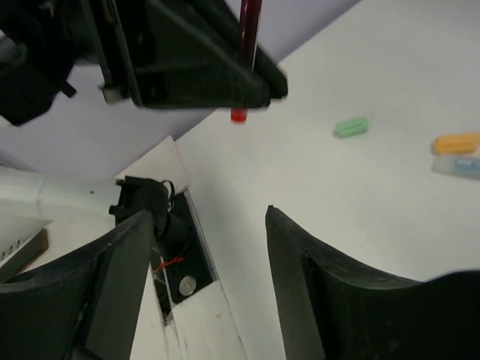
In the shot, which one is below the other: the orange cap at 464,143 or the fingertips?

The fingertips appear below the orange cap at 464,143 in the shot.

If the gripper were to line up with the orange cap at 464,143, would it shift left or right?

For the orange cap at 464,143, it's right.

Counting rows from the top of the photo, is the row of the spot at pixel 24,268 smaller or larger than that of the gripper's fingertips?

The row number is larger for the spot at pixel 24,268.

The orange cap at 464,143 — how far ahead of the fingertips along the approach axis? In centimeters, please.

The orange cap at 464,143: 18.1 centimeters.

